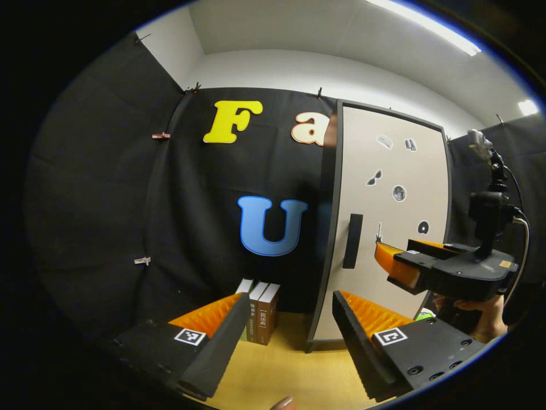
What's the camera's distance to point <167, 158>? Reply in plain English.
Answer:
Approximately 82.8 centimetres.
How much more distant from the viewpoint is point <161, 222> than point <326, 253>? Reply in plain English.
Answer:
The gap is 39.8 centimetres.
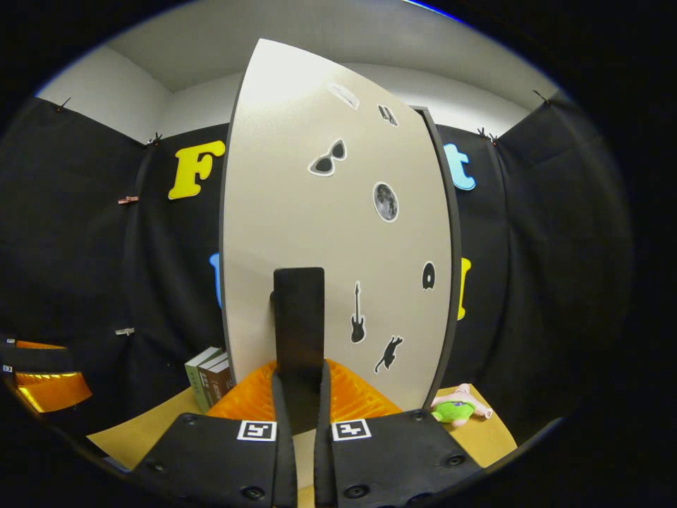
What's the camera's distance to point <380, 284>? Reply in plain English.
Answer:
Approximately 21.4 centimetres.
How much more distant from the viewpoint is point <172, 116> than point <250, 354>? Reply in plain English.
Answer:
The gap is 60.1 centimetres.
